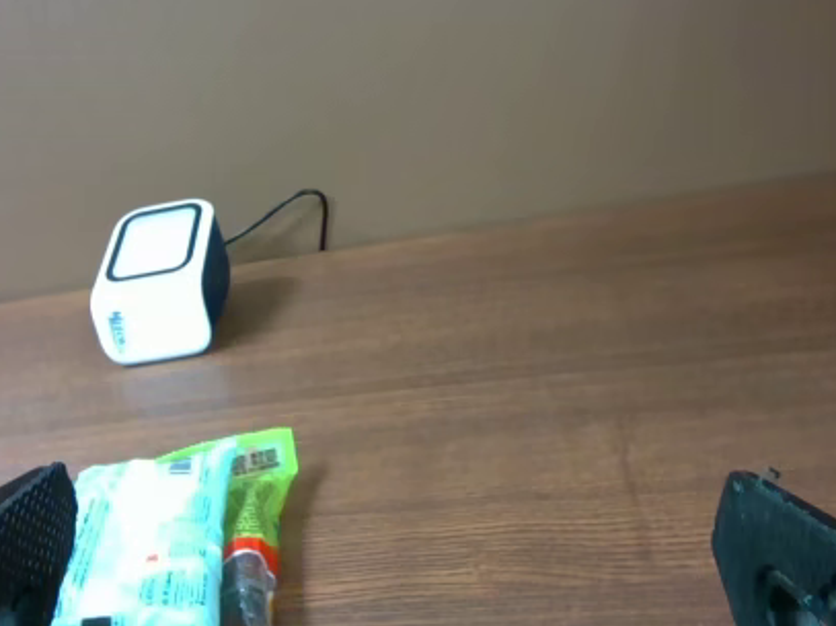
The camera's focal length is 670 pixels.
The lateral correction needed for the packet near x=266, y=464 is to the left.
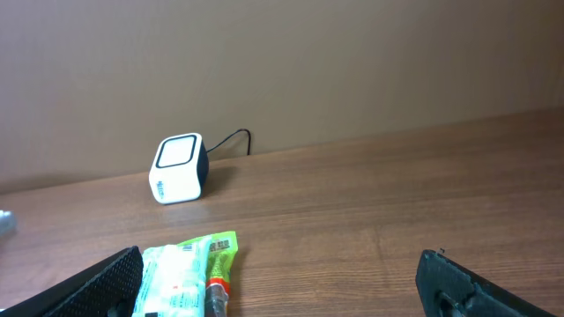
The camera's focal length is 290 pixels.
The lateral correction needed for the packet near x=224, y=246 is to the left.
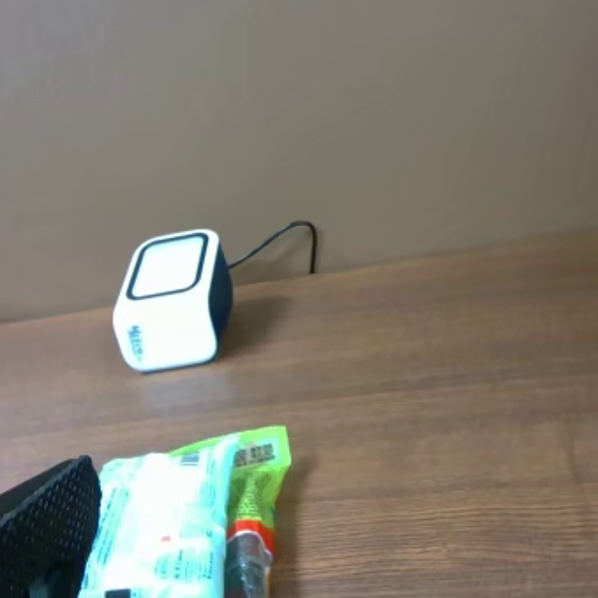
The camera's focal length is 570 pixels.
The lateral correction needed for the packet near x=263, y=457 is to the left.
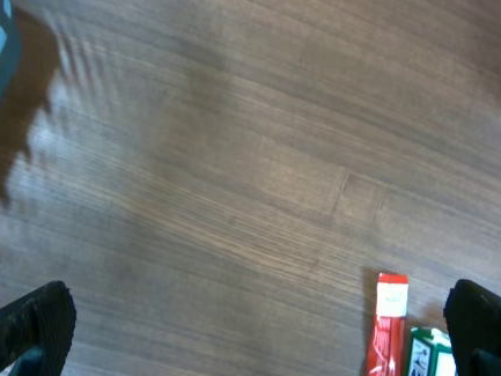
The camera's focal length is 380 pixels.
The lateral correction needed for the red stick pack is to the right.
